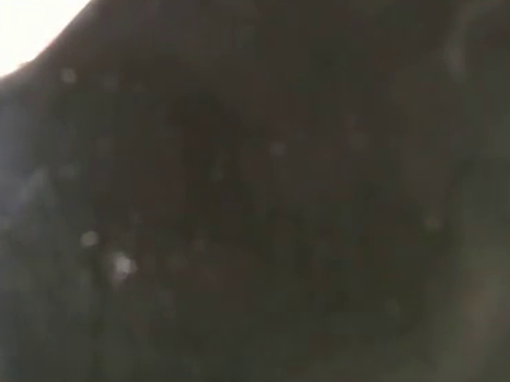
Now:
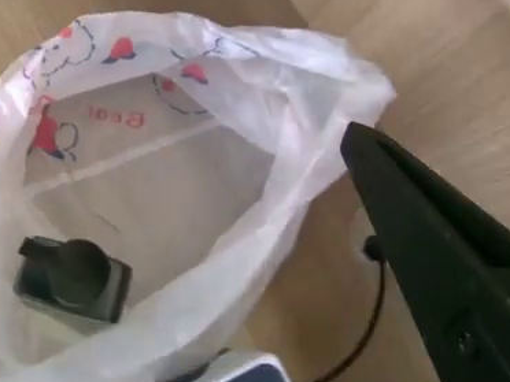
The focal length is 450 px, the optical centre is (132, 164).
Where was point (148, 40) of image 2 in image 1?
out of view
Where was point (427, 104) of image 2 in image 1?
out of view
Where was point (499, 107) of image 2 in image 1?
out of view
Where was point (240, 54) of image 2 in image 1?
out of view
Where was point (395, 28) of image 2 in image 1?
out of view
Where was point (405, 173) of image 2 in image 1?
on the gripper
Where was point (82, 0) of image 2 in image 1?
out of view
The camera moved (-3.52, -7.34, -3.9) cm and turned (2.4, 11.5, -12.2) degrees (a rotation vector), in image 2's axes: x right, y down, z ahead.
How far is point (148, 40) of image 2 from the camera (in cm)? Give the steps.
Match in image 1: out of view, so can't triangulate
Depth ≈ 36.8 cm
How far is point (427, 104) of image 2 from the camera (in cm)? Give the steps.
Match in image 1: out of view, so can't triangulate
Depth ≈ 40.5 cm
